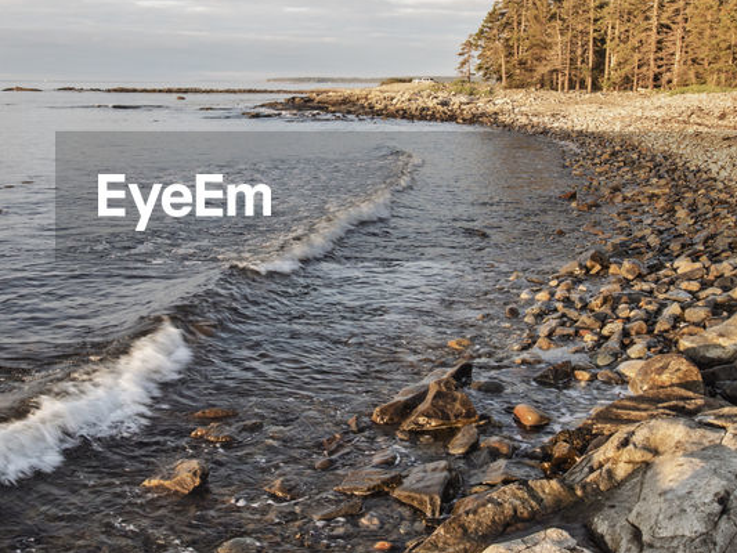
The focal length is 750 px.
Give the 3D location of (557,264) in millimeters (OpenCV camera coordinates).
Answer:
(5085, -412, 20981)

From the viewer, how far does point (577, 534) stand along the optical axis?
7048 millimetres

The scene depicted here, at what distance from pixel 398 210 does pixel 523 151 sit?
77.4ft

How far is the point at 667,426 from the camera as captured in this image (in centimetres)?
816

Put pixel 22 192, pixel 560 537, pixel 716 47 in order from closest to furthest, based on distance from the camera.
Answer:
pixel 560 537
pixel 22 192
pixel 716 47

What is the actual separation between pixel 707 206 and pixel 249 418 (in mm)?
21965

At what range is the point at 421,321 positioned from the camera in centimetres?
1623

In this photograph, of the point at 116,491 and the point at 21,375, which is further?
the point at 21,375

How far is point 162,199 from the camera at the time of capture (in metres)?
33.7

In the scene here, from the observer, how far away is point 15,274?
1867 cm

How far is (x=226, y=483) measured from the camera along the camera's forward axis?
31.3ft

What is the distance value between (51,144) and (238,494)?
56.1m

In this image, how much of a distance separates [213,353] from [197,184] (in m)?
25.4

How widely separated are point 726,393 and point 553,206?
63.3ft

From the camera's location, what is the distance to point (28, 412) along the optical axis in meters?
10.7

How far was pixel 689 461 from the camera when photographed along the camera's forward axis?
24.0ft

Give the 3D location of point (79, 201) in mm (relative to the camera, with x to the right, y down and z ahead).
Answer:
(-12336, -3249, 31019)

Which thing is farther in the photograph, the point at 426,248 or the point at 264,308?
the point at 426,248

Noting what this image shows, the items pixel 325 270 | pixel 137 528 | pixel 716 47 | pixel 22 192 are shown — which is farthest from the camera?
pixel 716 47

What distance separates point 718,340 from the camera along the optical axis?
44.2 feet

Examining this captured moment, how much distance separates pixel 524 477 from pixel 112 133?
7050 centimetres

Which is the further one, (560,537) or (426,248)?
(426,248)

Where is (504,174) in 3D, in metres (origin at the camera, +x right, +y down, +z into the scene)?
(7.04, -5.51, 40.00)
